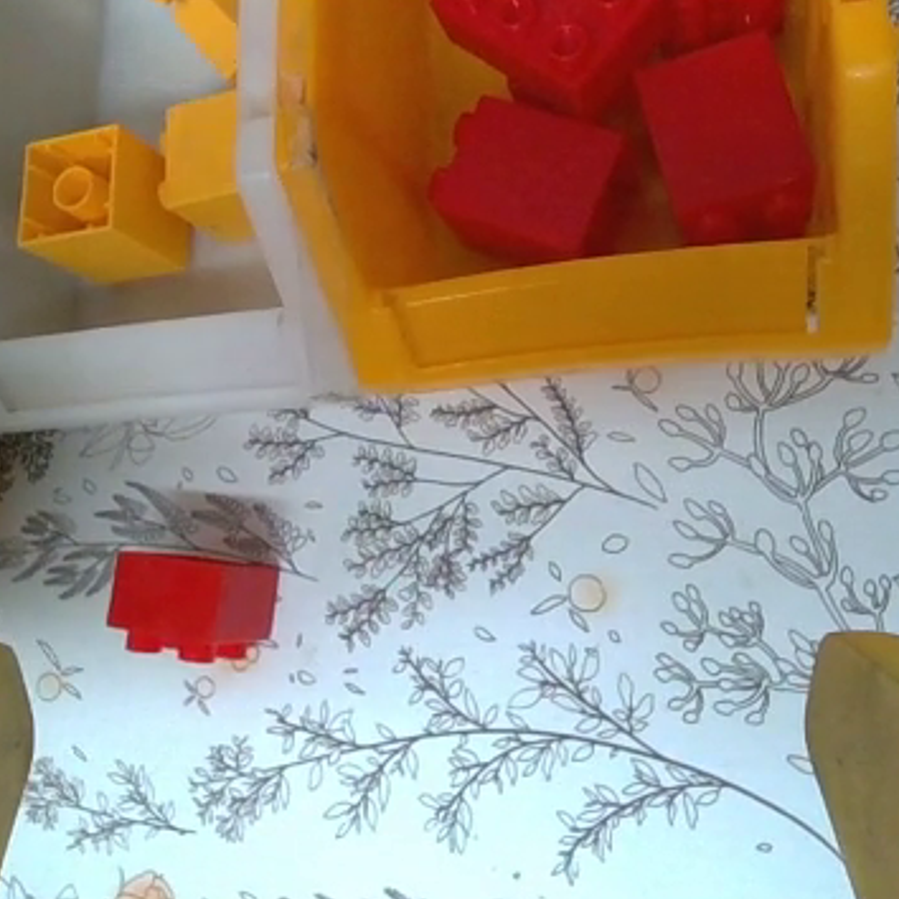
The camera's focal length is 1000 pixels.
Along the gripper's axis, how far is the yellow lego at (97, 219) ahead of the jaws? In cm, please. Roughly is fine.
~20 centimeters
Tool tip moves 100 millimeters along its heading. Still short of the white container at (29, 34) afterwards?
yep
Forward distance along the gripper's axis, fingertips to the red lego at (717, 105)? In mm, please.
~155 millimeters
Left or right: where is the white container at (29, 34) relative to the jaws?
left
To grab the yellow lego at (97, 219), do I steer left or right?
left
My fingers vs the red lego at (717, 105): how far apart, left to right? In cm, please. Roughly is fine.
right 7 centimeters
